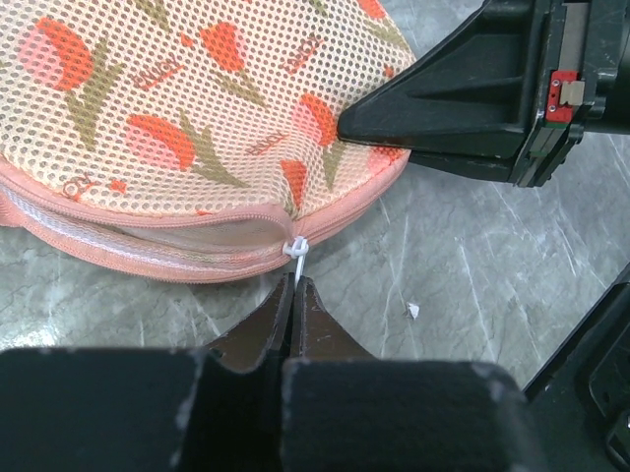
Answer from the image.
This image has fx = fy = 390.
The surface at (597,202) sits 308 mm from the camera.
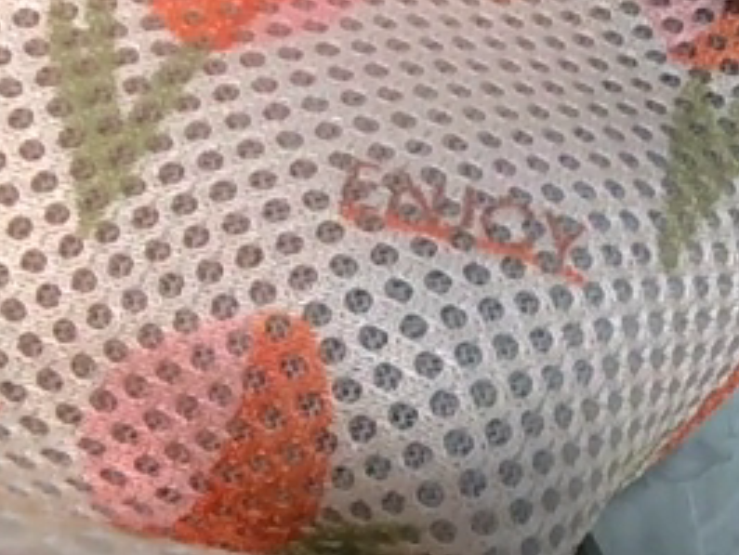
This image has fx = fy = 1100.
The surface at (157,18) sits 108 mm from the camera.
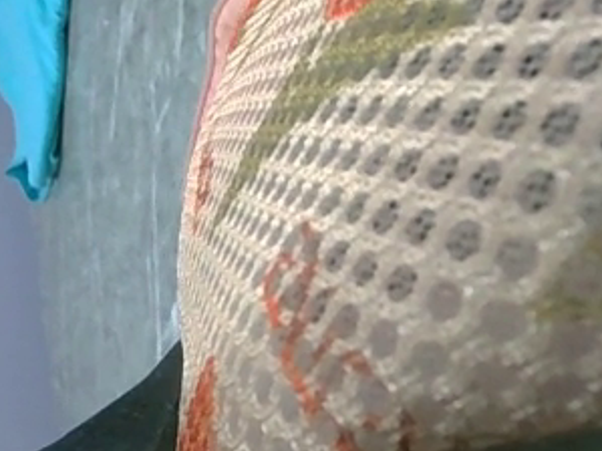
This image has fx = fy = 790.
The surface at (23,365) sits 770 mm from the camera.
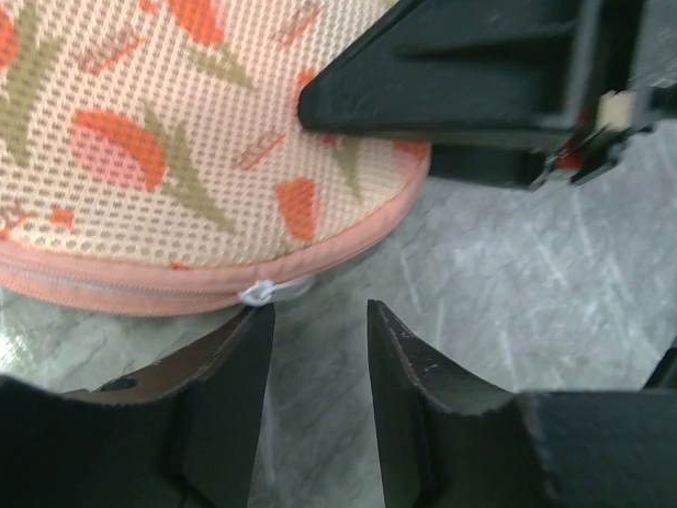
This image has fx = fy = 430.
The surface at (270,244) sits 132 mm from the camera.
